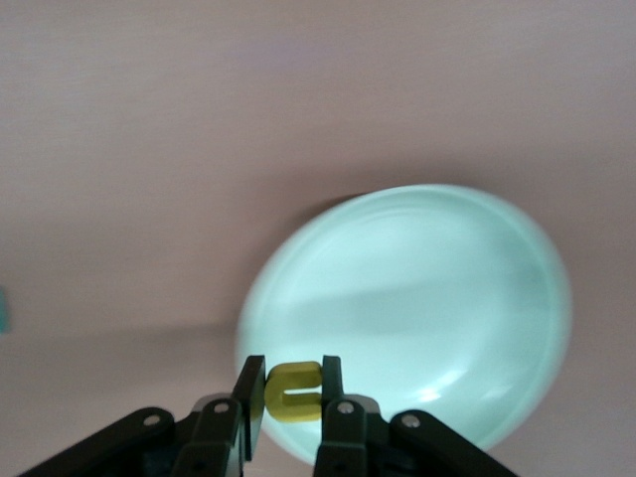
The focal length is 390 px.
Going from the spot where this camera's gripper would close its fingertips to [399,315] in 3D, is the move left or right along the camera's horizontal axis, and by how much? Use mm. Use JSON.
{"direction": "right", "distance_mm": 62}

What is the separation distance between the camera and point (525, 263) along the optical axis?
0.23 meters

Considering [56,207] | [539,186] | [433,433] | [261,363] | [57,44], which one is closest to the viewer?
[433,433]

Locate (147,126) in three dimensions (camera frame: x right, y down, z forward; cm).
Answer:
(-9.4, -6.1, 20.7)

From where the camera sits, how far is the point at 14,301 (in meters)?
0.23

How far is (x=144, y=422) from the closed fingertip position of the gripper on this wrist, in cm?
6.9

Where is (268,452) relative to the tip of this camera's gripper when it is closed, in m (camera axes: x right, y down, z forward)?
(-0.026, 0.093, 0.110)

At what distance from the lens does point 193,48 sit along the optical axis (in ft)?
0.65

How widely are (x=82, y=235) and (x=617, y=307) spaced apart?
0.35 m

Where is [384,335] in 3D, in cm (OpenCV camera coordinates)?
(4.2, 6.2, 25.1)

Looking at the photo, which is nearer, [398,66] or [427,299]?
[398,66]

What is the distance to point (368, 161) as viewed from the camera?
0.22 m

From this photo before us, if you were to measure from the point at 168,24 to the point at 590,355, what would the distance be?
0.35 m

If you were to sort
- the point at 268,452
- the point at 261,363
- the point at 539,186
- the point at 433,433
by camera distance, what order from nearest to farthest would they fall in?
1. the point at 433,433
2. the point at 261,363
3. the point at 539,186
4. the point at 268,452

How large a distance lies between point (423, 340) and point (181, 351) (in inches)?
6.23

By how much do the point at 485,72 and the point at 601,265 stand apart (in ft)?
0.51

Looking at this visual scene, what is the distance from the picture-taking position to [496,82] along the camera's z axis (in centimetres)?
22.0

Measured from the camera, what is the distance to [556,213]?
0.25 metres

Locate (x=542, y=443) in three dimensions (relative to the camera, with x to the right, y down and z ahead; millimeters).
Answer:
(173, 159, 298)

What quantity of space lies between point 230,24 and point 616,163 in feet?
0.81

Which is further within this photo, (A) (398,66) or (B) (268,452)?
(B) (268,452)

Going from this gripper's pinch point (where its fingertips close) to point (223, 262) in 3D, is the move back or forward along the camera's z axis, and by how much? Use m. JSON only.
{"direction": "forward", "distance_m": 0.068}

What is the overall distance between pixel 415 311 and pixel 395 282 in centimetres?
2.6

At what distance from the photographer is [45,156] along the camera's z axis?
20.6 cm

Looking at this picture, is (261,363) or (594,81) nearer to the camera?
(261,363)

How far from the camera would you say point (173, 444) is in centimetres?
10.8

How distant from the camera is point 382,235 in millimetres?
230
